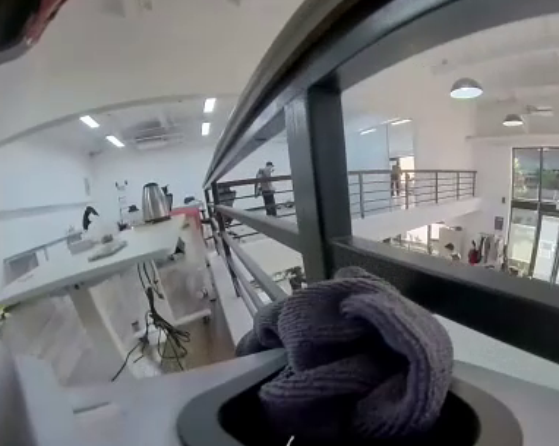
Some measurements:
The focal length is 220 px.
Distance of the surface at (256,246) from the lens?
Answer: 3065 millimetres.
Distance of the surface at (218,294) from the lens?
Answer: 1788 millimetres.
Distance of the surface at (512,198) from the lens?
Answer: 3983 millimetres.
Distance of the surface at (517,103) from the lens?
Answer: 3159 millimetres.
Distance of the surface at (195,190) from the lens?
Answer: 7618 millimetres.
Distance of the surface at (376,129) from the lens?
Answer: 5145 millimetres.
